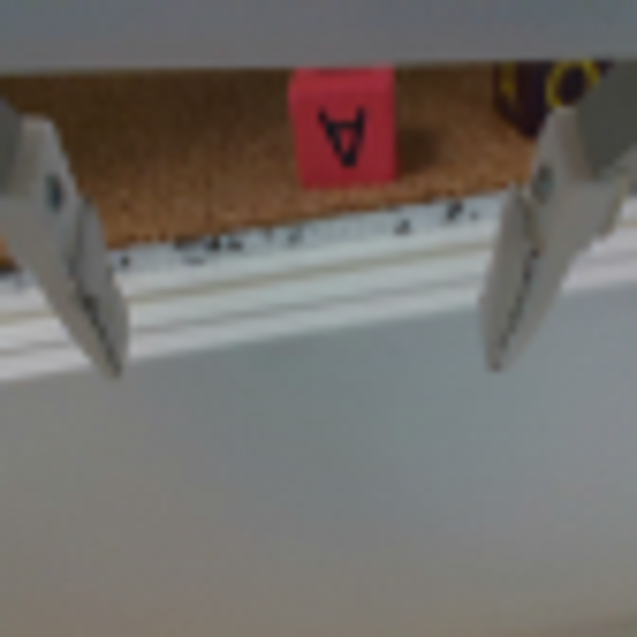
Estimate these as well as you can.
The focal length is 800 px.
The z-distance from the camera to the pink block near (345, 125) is 267 millimeters.
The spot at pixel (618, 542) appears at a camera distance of 264 millimeters.
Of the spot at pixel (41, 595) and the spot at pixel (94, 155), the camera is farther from the spot at pixel (94, 155).
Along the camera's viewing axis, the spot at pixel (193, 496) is 248 millimeters out.
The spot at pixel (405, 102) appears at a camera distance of 336 millimeters.
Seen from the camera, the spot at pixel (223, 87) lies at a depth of 375 millimeters.
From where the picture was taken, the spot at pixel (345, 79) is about 266 millimeters away.
